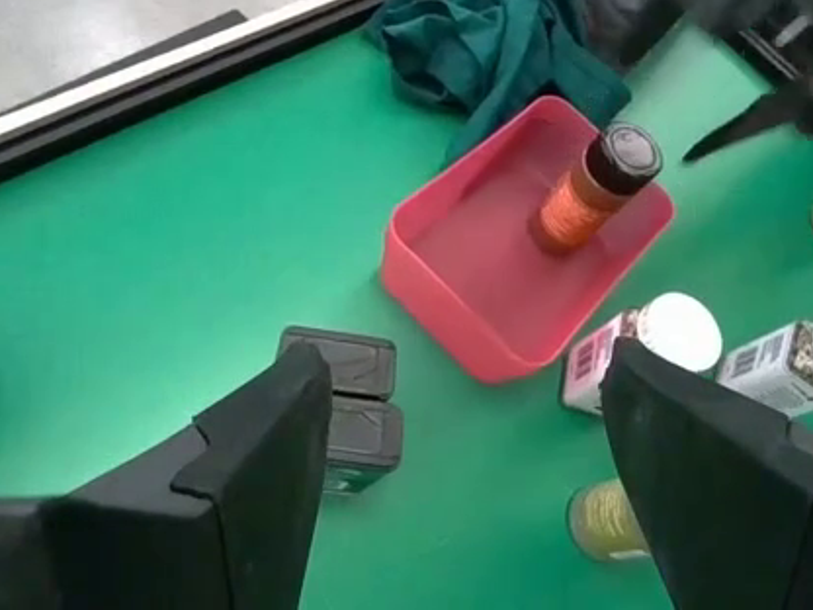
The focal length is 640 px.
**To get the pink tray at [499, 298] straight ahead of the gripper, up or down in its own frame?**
down

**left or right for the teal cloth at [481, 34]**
right

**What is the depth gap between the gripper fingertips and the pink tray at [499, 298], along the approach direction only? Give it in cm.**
31.6 cm

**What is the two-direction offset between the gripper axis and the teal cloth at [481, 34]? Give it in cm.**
right 4.4 cm; up 5.6 cm

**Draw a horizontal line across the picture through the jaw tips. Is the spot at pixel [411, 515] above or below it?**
below

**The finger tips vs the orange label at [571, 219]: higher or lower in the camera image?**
lower

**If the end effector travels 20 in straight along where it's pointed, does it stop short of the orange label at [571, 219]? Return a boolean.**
false

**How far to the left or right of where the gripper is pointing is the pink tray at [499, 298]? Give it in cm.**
right 5.4 cm

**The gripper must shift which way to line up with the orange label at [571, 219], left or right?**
right

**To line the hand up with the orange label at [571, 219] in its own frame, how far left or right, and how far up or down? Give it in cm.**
right 10.3 cm; down 6.5 cm

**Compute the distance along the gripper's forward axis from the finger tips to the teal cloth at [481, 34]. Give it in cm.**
40.6 cm

